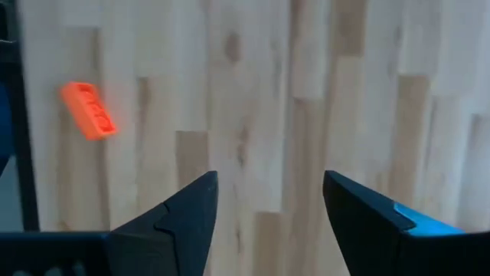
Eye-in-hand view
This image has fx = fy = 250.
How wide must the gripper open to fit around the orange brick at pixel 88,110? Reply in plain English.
The estimated width of the orange brick at pixel 88,110 is 37 mm.
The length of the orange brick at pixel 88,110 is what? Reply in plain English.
The estimate for the length of the orange brick at pixel 88,110 is 68 mm.
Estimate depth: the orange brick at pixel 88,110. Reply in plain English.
In camera coordinates, the orange brick at pixel 88,110 has a depth of 272 mm.
